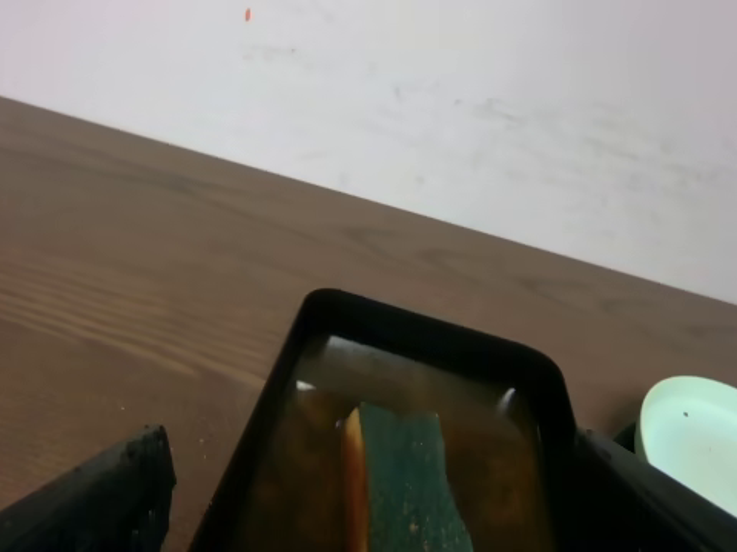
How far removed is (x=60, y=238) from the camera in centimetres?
39.6

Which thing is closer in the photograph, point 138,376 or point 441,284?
point 138,376

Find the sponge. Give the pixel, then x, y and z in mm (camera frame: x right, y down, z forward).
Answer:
[403, 476], at (18, 103, 256)

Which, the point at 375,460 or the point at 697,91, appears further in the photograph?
the point at 697,91

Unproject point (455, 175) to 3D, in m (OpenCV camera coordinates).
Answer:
(0.101, -0.117, 0.582)

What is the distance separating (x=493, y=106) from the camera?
0.538m

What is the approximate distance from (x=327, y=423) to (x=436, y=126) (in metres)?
0.370

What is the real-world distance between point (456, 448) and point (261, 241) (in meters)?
0.261

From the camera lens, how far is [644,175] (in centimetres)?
56.0

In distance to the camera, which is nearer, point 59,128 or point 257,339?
point 257,339

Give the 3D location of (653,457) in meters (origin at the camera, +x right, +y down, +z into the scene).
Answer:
(0.188, 0.120, 0.326)

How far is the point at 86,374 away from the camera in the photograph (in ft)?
0.966

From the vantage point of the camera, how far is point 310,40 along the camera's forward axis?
0.517m

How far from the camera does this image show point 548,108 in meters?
0.535

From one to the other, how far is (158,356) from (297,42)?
362mm

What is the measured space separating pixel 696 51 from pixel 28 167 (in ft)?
2.183

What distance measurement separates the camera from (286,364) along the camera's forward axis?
32.1cm

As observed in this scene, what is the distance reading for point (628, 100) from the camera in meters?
0.524
